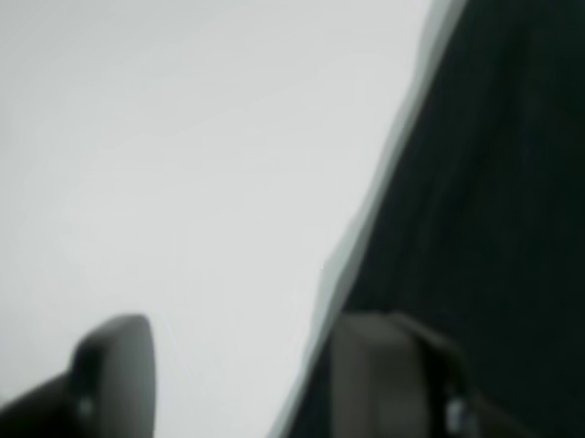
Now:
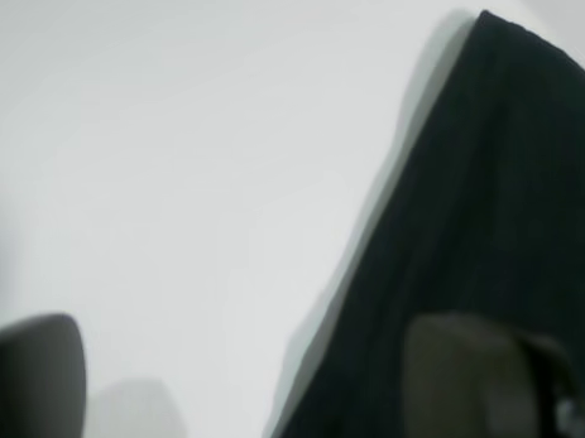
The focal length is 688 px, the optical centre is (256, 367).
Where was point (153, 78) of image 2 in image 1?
[182, 26]
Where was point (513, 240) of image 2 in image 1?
[538, 160]
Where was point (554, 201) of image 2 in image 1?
[577, 120]
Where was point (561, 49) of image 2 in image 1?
out of view
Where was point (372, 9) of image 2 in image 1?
out of view
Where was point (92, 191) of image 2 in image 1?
[130, 134]
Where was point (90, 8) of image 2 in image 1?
out of view
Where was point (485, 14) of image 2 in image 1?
out of view
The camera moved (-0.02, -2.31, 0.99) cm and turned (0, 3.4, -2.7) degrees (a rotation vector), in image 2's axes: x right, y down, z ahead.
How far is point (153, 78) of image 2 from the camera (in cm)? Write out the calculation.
Same point in image 1: (182, 26)
Lens distortion: small
With the camera's turn undone = (182, 26) rotated by (0, -3.4, 2.7) degrees = (157, 19)
Parallax in y = 19 - 78 = -59 px
Pixels from centre = 19 - 367 = -348 px
Depth = (focal length * move down - pixels from centre * move ahead) / parallax = (688 * (-2.31) - (-348) * 0.99) / (-59) = (-1589.28 - (-344.52)) / (-59) = -1244.76 / (-59) = 21.1 cm
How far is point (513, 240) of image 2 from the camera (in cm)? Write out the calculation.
Same point in image 1: (538, 160)
Lens distortion: small
With the camera's turn undone = (538, 160) rotated by (0, -3.4, 2.7) degrees = (501, 177)
Parallax in y = 177 - 240 = -63 px
Pixels from centre = 177 - 367 = -190 px
Depth = (focal length * move down - pixels from centre * move ahead) / parallax = (688 * (-2.31) - (-190) * 0.99) / (-63) = (-1589.28 - (-188.1)) / (-63) = -1401.18 / (-63) = 22.2 cm
